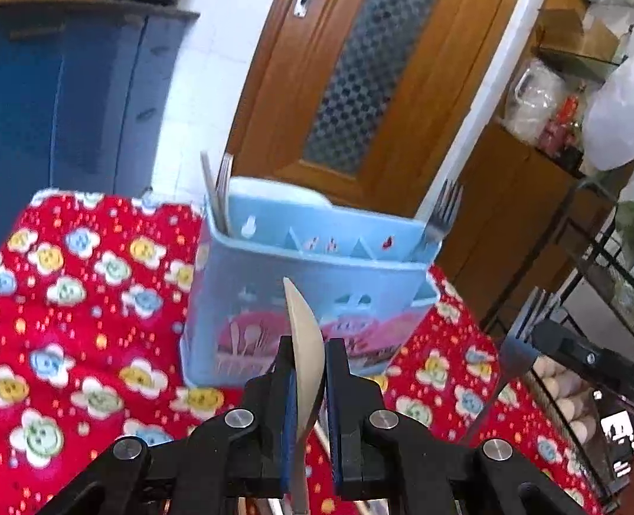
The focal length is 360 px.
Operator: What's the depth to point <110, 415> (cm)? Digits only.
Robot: 20.0
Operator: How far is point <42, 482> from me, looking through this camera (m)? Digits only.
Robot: 0.140
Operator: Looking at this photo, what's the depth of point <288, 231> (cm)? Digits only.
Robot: 26.6
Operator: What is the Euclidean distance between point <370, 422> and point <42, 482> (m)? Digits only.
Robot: 0.211
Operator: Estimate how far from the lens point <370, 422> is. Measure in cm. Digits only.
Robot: 7.9
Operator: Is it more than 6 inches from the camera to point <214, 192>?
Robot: Yes.
